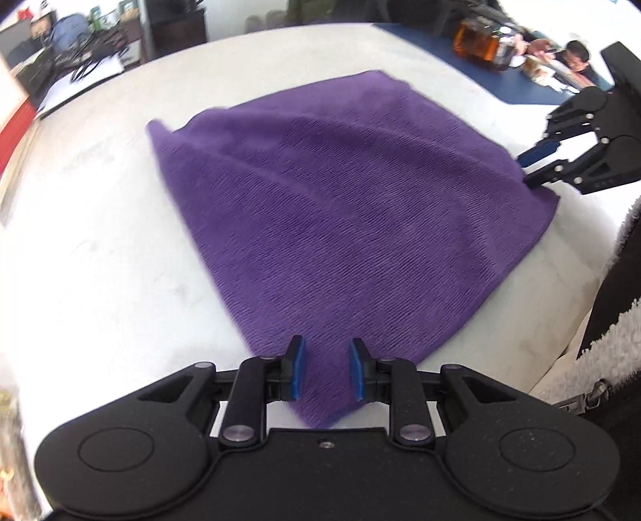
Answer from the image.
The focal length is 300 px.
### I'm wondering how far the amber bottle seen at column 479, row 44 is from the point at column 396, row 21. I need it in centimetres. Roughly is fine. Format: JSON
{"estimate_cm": 29}

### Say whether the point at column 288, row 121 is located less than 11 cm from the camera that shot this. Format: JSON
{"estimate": false}

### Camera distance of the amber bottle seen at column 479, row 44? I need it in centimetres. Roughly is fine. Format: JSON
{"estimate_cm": 41}

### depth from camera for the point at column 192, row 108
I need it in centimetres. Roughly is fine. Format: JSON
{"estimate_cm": 28}

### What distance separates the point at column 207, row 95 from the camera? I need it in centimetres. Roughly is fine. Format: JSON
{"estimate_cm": 30}

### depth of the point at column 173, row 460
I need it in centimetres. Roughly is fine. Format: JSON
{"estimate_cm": 5}

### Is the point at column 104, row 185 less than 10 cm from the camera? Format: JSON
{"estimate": false}

